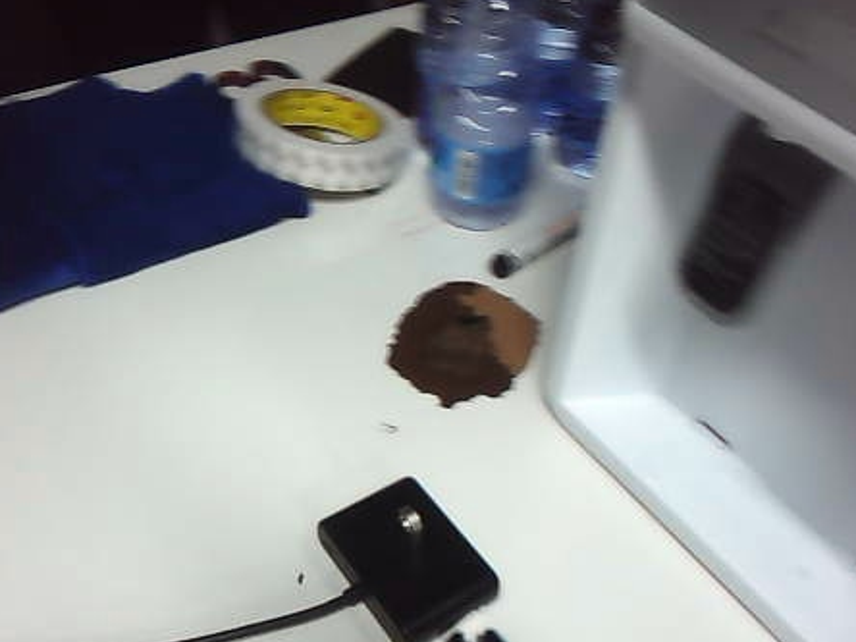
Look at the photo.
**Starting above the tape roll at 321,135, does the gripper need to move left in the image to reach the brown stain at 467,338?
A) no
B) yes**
A

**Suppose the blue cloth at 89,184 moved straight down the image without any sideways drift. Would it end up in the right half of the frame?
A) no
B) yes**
A

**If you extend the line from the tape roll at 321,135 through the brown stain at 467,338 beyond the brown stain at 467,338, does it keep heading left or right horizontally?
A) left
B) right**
B

